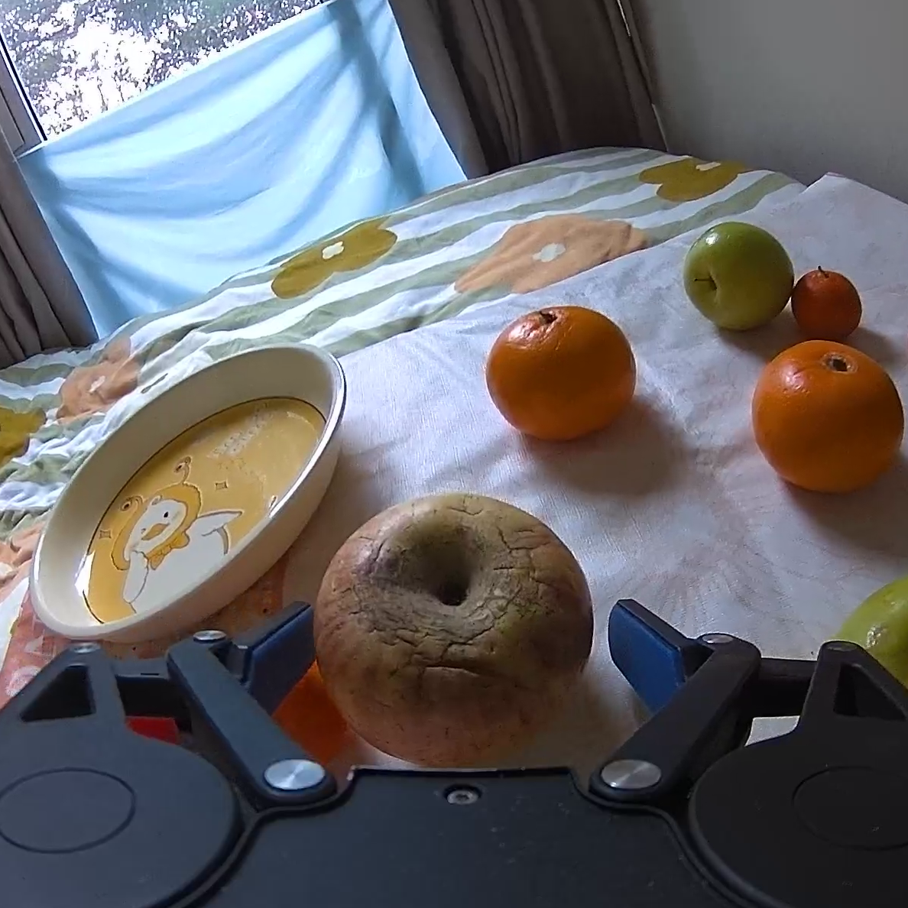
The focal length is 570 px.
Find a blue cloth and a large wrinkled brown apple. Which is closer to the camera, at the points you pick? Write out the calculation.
Blue cloth: pixel (306, 131), depth ≈ 126.5 cm
Large wrinkled brown apple: pixel (455, 614), depth ≈ 11.6 cm
Comparison: 11.6 < 126.5
Closer: large wrinkled brown apple
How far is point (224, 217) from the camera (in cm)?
133.5
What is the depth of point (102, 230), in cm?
124.4
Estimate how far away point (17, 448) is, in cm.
89.4
